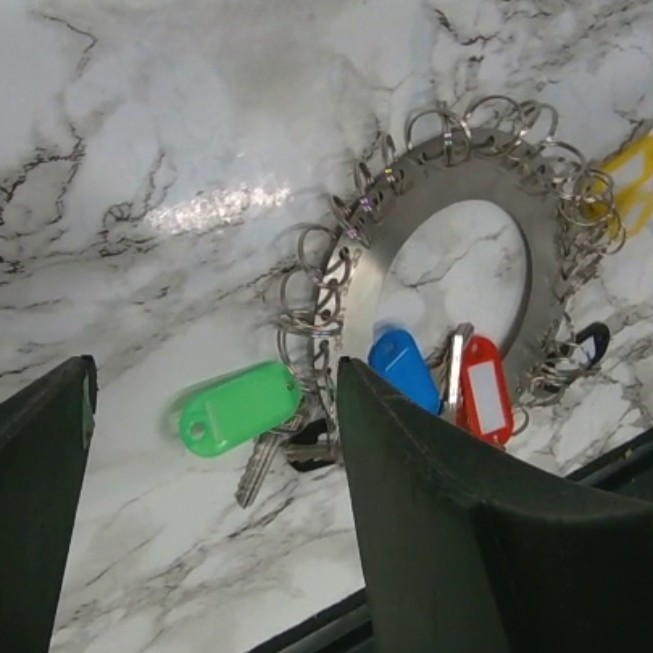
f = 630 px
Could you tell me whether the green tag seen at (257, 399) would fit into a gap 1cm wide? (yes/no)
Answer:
no
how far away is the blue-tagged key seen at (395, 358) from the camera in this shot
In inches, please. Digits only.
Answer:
9.6
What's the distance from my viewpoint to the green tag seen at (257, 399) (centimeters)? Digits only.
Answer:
22.0
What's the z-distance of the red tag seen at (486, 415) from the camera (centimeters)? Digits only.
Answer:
27.1
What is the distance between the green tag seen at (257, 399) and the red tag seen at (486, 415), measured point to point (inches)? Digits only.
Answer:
4.4
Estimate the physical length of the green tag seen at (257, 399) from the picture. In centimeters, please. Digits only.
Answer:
4.5
